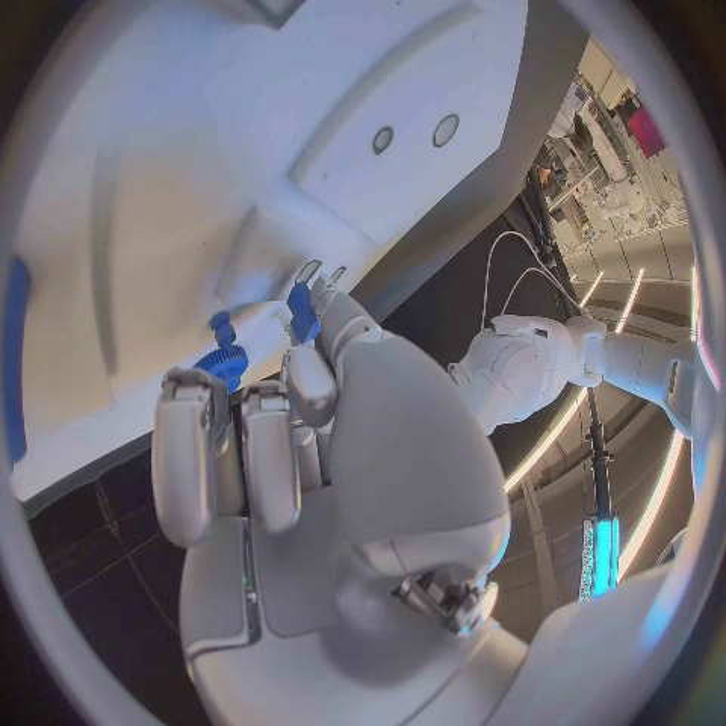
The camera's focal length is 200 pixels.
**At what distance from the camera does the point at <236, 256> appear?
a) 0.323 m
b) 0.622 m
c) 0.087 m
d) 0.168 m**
c

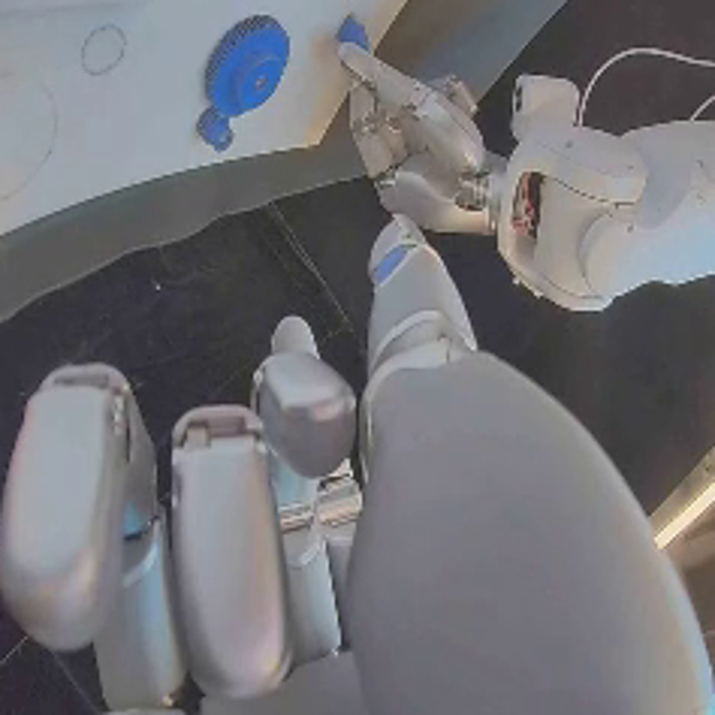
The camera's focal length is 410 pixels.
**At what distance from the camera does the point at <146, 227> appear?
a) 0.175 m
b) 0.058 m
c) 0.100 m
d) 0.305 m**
d

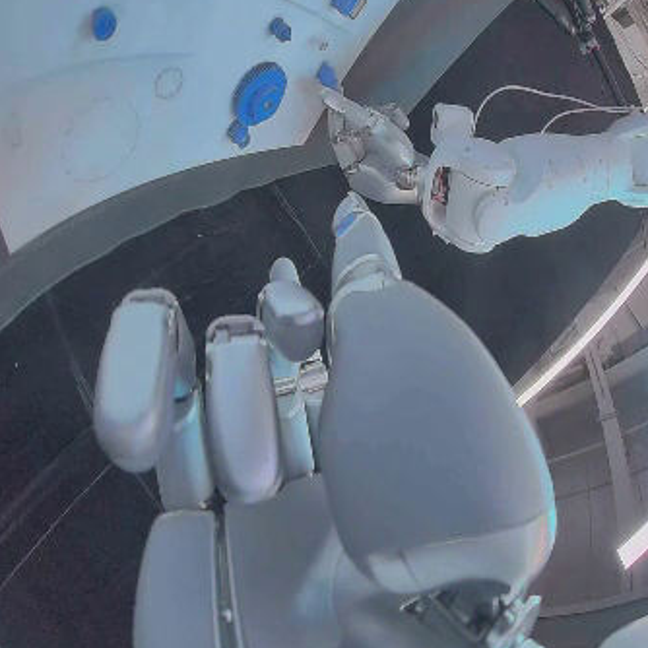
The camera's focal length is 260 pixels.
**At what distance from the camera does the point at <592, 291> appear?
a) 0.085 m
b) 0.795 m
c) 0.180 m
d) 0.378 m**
b

